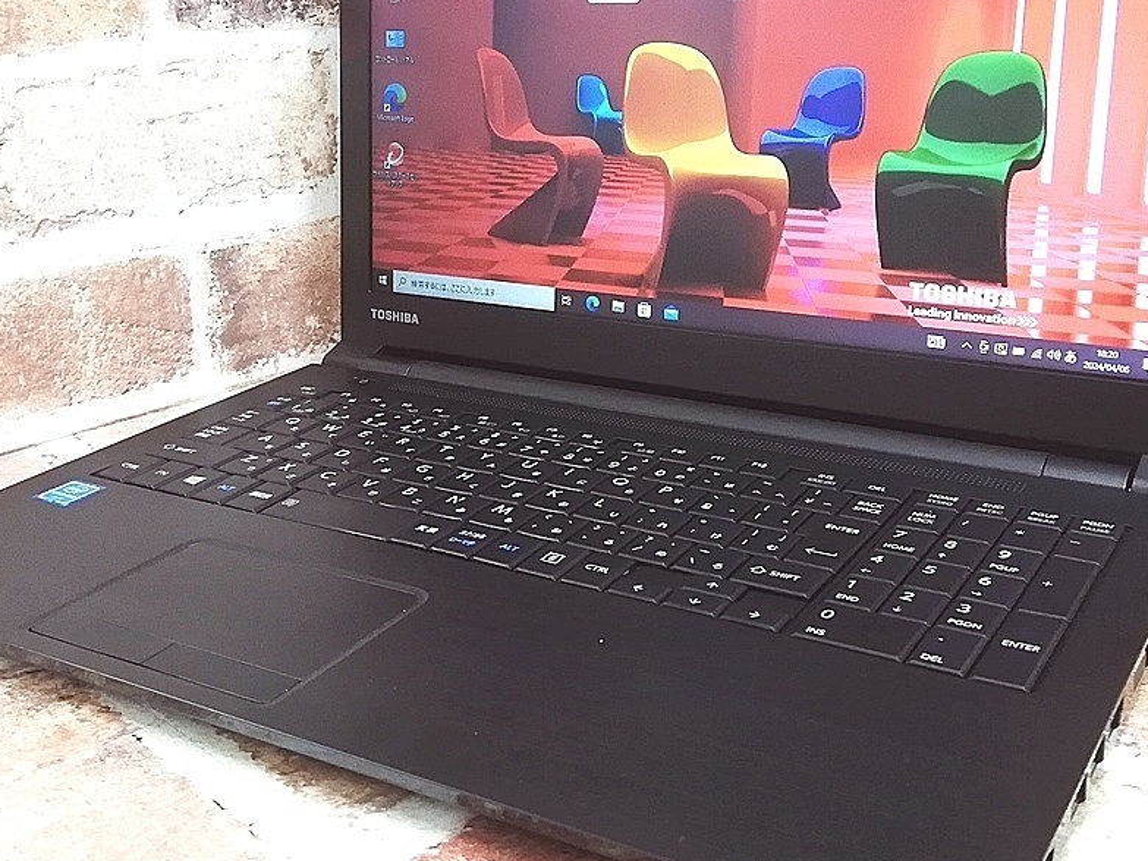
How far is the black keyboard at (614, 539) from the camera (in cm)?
47.9
